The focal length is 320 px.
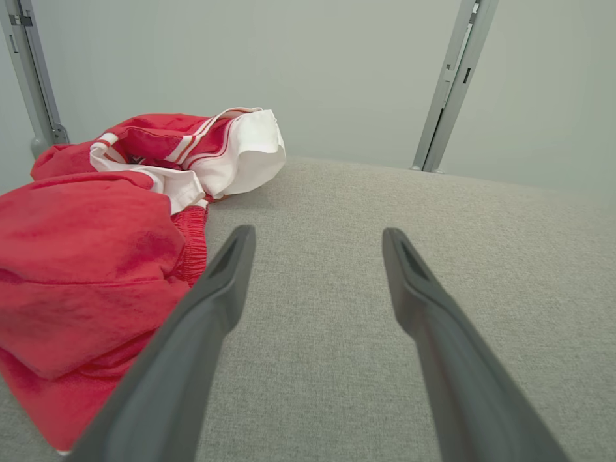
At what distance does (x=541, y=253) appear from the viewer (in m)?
0.339

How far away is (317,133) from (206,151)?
504 mm

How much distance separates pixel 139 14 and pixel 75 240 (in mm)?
763

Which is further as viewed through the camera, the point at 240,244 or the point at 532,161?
the point at 532,161

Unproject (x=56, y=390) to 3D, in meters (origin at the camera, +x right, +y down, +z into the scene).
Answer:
(-0.132, 0.084, 0.164)

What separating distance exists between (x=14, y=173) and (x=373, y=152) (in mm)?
849

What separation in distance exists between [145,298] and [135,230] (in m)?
0.039

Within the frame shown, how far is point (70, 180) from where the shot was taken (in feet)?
0.723

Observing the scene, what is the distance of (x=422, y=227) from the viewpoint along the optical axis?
353 millimetres

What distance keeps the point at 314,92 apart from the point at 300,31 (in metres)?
0.136

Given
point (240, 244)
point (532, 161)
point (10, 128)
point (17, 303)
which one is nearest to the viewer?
point (240, 244)

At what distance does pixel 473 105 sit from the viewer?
77.4cm

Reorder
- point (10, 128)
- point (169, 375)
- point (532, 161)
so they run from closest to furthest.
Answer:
point (169, 375)
point (10, 128)
point (532, 161)

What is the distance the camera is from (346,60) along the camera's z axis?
728 mm

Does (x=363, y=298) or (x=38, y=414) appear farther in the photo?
(x=363, y=298)

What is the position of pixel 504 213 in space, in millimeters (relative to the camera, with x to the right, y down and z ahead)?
(253, -23, 406)

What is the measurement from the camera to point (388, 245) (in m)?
0.100

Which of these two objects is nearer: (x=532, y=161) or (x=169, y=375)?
(x=169, y=375)

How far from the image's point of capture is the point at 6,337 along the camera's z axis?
15.6 centimetres

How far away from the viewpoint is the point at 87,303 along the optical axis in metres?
0.151

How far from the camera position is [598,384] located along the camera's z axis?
22.6cm

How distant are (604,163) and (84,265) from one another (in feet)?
3.812

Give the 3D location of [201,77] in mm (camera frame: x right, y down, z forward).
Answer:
(-257, -373, 757)
